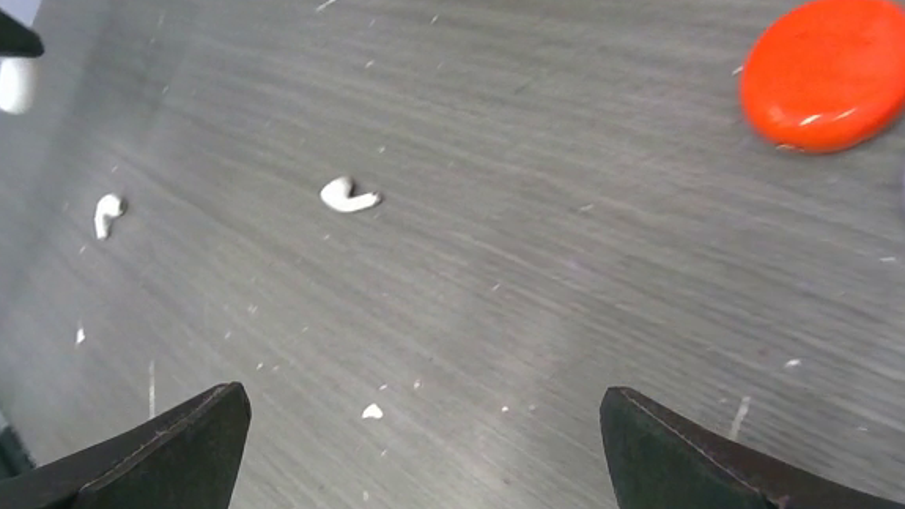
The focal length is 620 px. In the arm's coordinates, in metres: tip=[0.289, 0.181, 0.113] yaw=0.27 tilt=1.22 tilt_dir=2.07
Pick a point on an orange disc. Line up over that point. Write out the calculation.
Orange disc: pixel (836, 68)
Going straight down, the gripper lands at: (571, 433)
Error right in the image ≈ 0.102 m
Error up in the image ≈ 0.102 m
Image right, in the arm's axes = (cos(yaw), sin(yaw)) = (cos(0.27), sin(0.27)) = (0.964, 0.267)
Image up, in the arm's axes = (-sin(yaw), cos(yaw)) = (-0.267, 0.964)
Move = error right × image right + error up × image up = 0.102 × (0.964, 0.267) + 0.102 × (-0.267, 0.964) = (0.071, 0.126) m
New position = tip + move = (0.289, 0.181) + (0.071, 0.126) = (0.360, 0.307) m
Length of the move = √(0.071² + 0.126²) = 0.145 m
Lined up before the move (within 0.02 m)? 0.145 ≥ 0.02, so no
